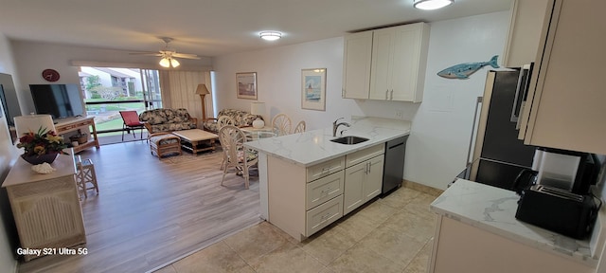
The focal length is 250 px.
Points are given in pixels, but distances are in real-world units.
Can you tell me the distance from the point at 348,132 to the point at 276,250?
190 cm

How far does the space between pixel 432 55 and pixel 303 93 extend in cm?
233

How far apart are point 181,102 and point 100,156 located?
8.63ft

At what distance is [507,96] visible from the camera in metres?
1.96

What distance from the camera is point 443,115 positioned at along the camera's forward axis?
10.6 ft

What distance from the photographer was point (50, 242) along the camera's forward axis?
2.23 m

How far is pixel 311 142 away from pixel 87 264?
2310 mm

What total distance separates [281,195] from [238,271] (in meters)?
0.78

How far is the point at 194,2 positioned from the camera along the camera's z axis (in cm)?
245

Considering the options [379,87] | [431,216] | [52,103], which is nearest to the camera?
[431,216]

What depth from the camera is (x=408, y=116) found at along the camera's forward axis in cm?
356

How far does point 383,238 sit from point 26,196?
317cm

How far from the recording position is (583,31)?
844 millimetres

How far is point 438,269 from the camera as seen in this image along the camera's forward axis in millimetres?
1445

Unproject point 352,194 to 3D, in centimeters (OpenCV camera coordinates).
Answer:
(56, 65, 282)

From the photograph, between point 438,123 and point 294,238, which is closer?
point 294,238

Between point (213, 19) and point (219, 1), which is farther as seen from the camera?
point (213, 19)

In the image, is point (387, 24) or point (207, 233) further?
point (387, 24)

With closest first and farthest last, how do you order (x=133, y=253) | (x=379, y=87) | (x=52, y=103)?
(x=133, y=253)
(x=379, y=87)
(x=52, y=103)

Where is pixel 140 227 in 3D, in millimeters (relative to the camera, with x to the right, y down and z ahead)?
(-1734, 976, 2680)

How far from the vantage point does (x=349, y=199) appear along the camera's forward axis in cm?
279

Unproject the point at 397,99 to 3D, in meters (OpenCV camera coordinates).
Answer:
(1.26, -0.50, 3.36)

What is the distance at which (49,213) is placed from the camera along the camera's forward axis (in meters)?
2.20
